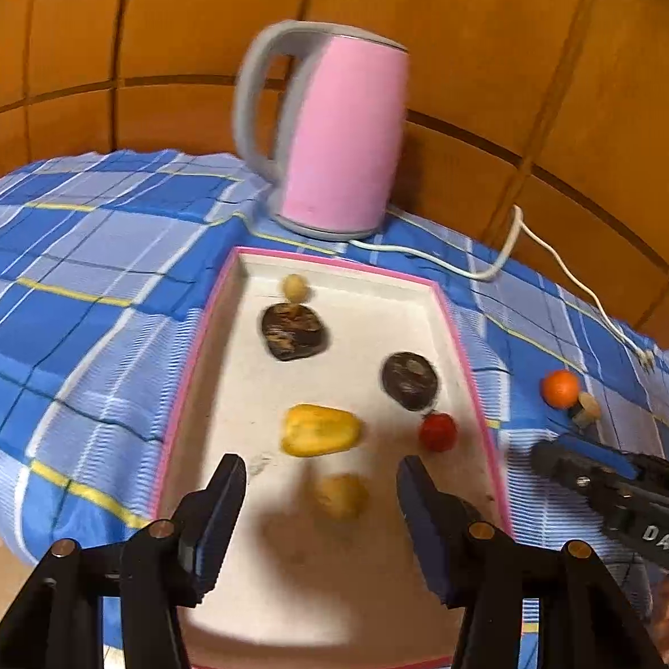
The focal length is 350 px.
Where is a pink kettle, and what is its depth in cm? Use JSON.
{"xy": [339, 134], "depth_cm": 28.3}
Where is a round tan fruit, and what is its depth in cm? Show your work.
Position in the image: (339, 495)
Endpoints: (316, 498), (368, 495)
Size in the image = sqrt((368 - 316)^2 + (498 - 495)^2) = 52 px
Physical size ≈ 2.8 cm
Depth = focal length * physical size / size in the image = 350 * 2.8 / 52 = 18.8 cm
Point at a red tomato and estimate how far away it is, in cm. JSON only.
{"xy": [437, 431], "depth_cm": 20.8}
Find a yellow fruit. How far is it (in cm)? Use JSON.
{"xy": [319, 430], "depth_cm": 18.6}
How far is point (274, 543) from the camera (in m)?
0.165
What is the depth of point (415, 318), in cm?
31.0
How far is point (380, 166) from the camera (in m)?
0.323
